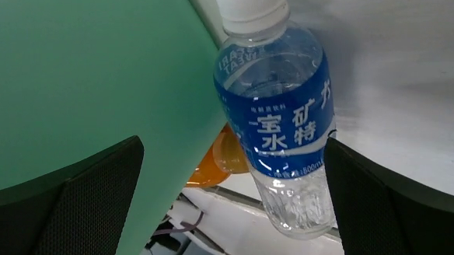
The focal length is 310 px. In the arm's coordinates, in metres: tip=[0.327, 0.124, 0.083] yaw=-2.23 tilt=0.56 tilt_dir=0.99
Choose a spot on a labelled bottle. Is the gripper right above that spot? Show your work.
Labelled bottle: pixel (272, 79)
Where the gripper would land: (245, 124)
Gap right in the picture ≈ 0.006 m
Gap up in the picture ≈ 0.023 m
Picture right, in the arm's axes = (cos(yaw), sin(yaw)) = (cos(-2.23), sin(-2.23)) = (-0.612, -0.790)
Picture up, in the arm's axes = (-sin(yaw), cos(yaw)) = (0.790, -0.612)
Move = gap right · picture right + gap up · picture up = 0.006 · (-0.612, -0.790) + 0.023 · (0.790, -0.612) = (0.014, -0.019) m
Goal = tip + move = (0.327, 0.124) + (0.014, -0.019) = (0.341, 0.105) m
Distance to move = √(0.014² + (-0.019)²) = 0.024 m
Lined up (within 0.02 m)? 0.024 ≥ 0.02, so no
